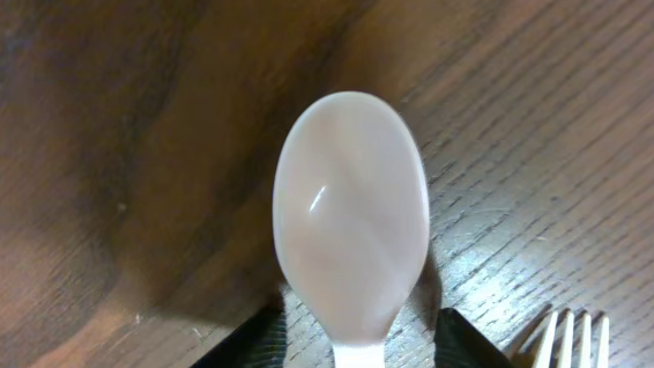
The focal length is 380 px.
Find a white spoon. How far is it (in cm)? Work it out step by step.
Position in the image: (350, 204)
Endpoints: (276, 250), (425, 250)
Size in the image = 425 − 276 = 149 px
Physical size ≈ 3.3 cm
Depth = focal length × physical size ÷ size in the image = 380 × 3.3 ÷ 149 = 8.4 cm
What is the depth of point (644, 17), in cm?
7.6
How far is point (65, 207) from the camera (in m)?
0.083
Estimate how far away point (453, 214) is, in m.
0.089
